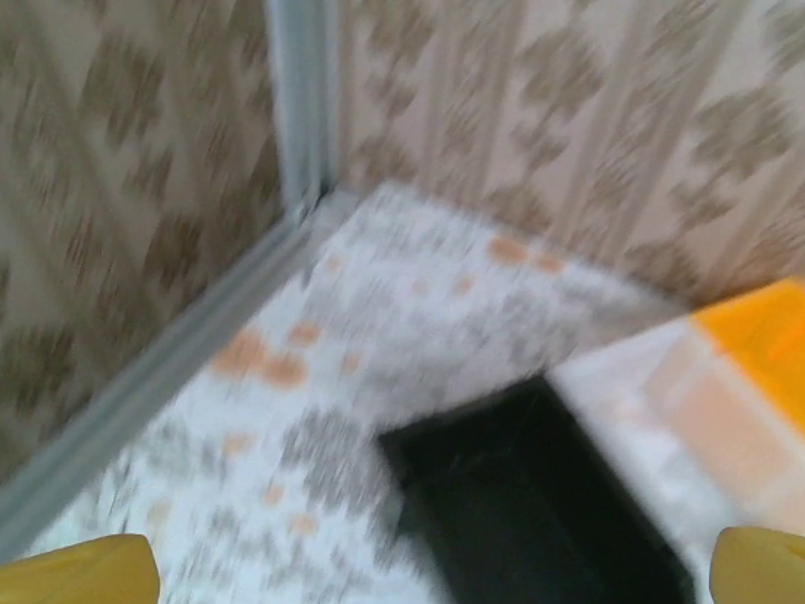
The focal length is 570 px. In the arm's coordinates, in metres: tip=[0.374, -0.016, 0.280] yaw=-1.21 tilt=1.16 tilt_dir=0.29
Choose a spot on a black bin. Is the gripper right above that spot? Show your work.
Black bin: pixel (536, 539)
Going straight down, the gripper lands: below the picture
Gap right in the picture ≈ 0.107 m
Gap up in the picture ≈ 0.108 m
Picture right, in the arm's axes = (cos(yaw), sin(yaw)) = (cos(-1.21), sin(-1.21)) = (0.353, -0.936)
Picture up, in the arm's axes = (-sin(yaw), cos(yaw)) = (0.936, 0.353)
Move = gap right · picture right + gap up · picture up = 0.107 · (0.353, -0.936) + 0.108 · (0.936, 0.353) = (0.139, -0.062) m
Goal = tip + move = (0.374, -0.016) + (0.139, -0.062) = (0.513, -0.078) m
Length of the move = √(0.139² + (-0.062)²) = 0.152 m
Lined up (within 0.02 m)? 0.152 ≥ 0.02, so no
